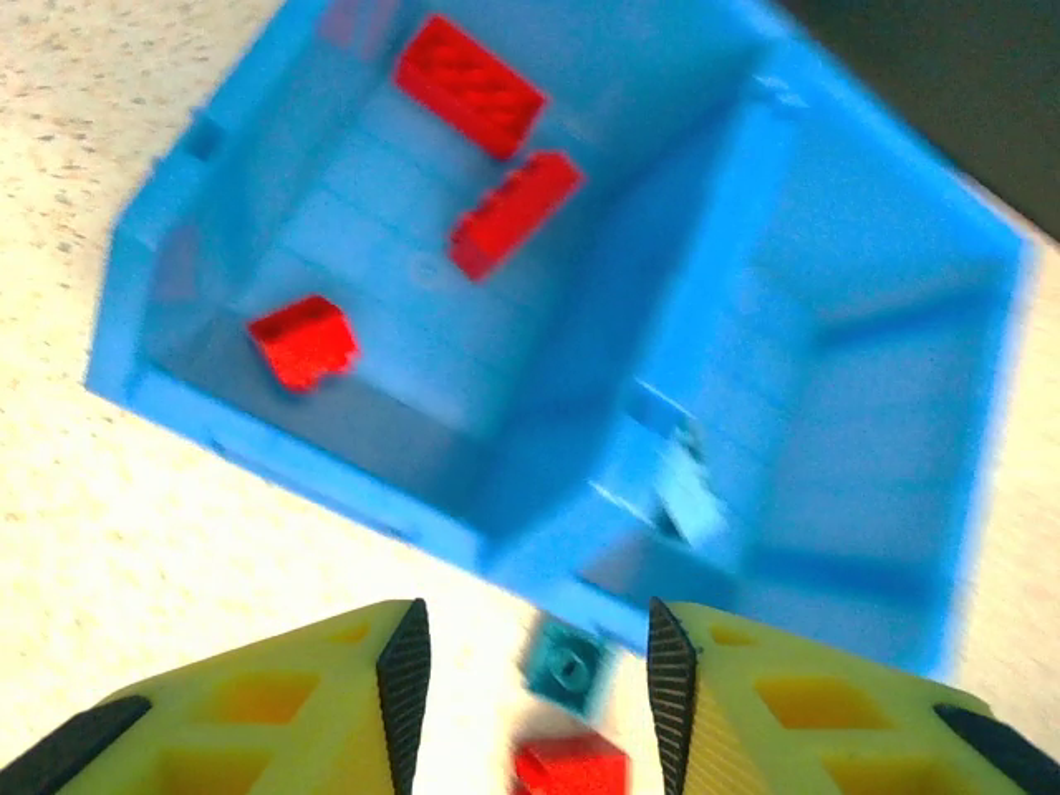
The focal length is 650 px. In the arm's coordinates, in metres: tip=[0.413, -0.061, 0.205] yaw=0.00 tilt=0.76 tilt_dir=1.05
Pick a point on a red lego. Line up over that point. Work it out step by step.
Red lego: at (448, 70)
Spot straight below the gripper: (343, 551)
Gap right in the image ≈ 0.030 m
Gap up in the image ≈ 0.212 m
Image right, in the arm's axes = (cos(yaw), sin(yaw)) = (cos(0.00), sin(0.00)) = (1.000, 0.000)
Image up, in the arm's axes = (-sin(yaw), cos(yaw)) = (0.000, 1.000)
Move = gap right × image right + gap up × image up = 0.030 × (1.000, 0.000) + 0.212 × (0.000, 1.000) = (0.030, 0.212) m
New position = tip + move = (0.413, -0.061) + (0.030, 0.212) = (0.443, 0.151) m
Distance to move = √(0.030² + 0.212²) = 0.214 m
Lined up before the move (within 0.02 m)? 0.214 ≥ 0.02, so no
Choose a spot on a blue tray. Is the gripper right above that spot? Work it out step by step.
Blue tray: at (716, 396)
Spot straight below the gripper: (343, 551)
Gap right in the image ≈ 0.188 m
Gap up in the image ≈ 0.077 m
Image right, in the arm's axes = (cos(yaw), sin(yaw)) = (cos(0.00), sin(0.00)) = (1.000, 0.000)
Image up, in the arm's axes = (-sin(yaw), cos(yaw)) = (0.000, 1.000)
Move = gap right × image right + gap up × image up = 0.188 × (1.000, 0.000) + 0.077 × (0.000, 1.000) = (0.188, 0.077) m
New position = tip + move = (0.413, -0.061) + (0.188, 0.077) = (0.601, 0.016) m
Distance to move = √(0.188² + 0.077²) = 0.203 m
Lined up (within 0.02 m)? 0.203 ≥ 0.02, so no
